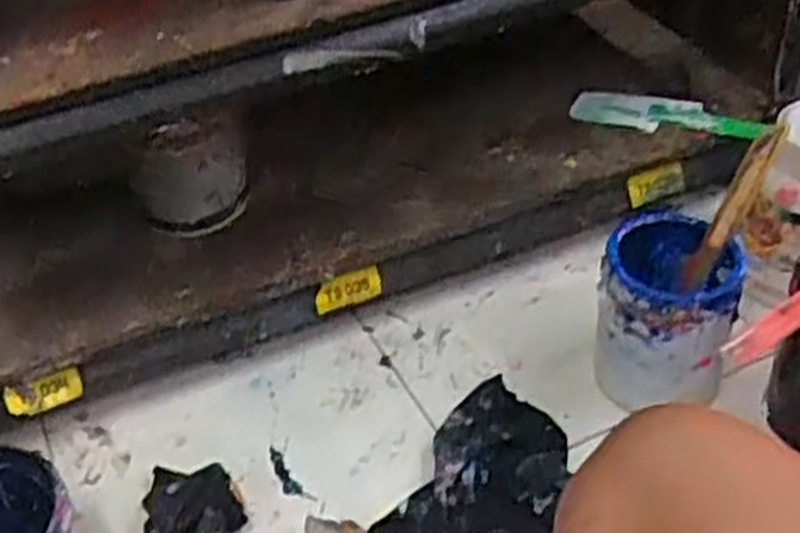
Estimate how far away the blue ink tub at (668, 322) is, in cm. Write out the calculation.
Endpoints: (670, 211), (670, 403)
Physical size ~ 15.4 cm
Size in the image = 403 - 211 = 192 px
Focal length ~ 960 px
Depth = focal length * physical size / size in the image = 960 * 15.4 / 192 = 77.0 cm
